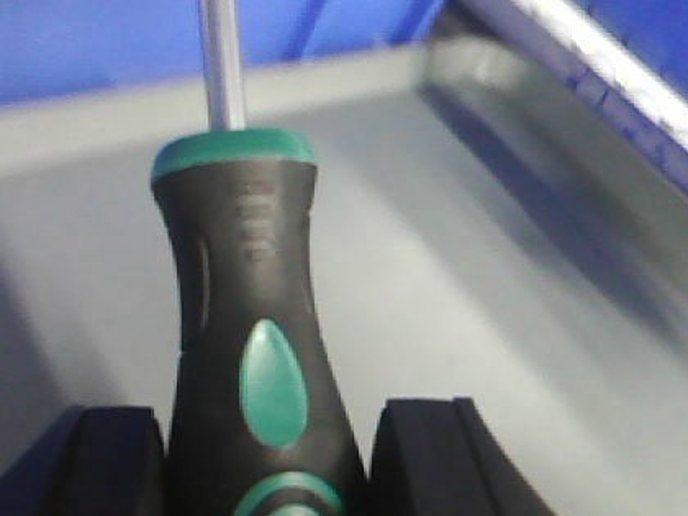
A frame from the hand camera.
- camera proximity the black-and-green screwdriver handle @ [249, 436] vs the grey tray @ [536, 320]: the black-and-green screwdriver handle
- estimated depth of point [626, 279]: 32.4cm
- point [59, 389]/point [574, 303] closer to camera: point [59, 389]
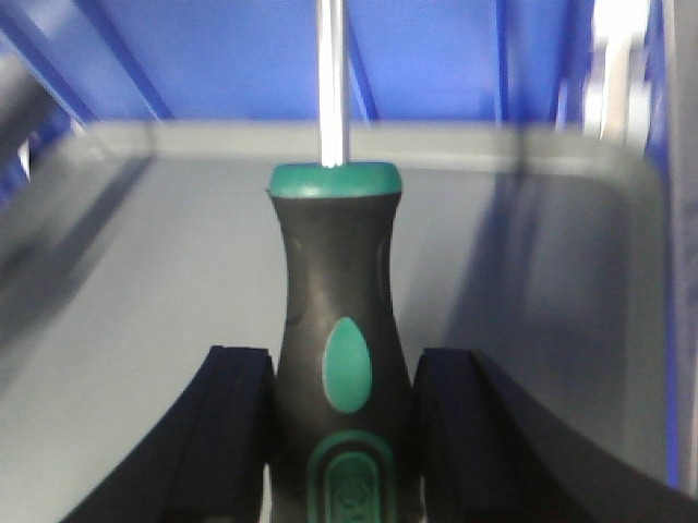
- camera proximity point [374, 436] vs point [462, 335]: point [374, 436]
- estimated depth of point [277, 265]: 24.9cm
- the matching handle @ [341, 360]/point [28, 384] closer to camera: the matching handle @ [341, 360]
